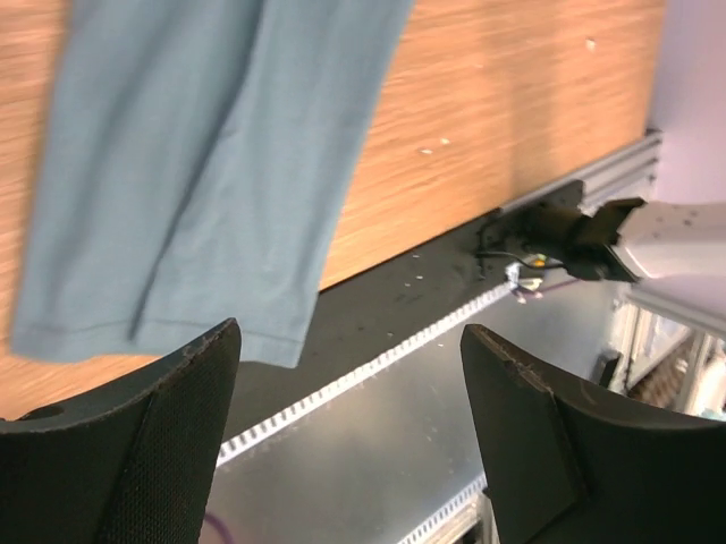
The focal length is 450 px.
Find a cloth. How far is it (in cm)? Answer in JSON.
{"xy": [210, 121], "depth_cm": 31.9}
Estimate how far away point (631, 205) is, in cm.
45.0
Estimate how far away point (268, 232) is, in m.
0.375
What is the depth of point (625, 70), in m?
0.586
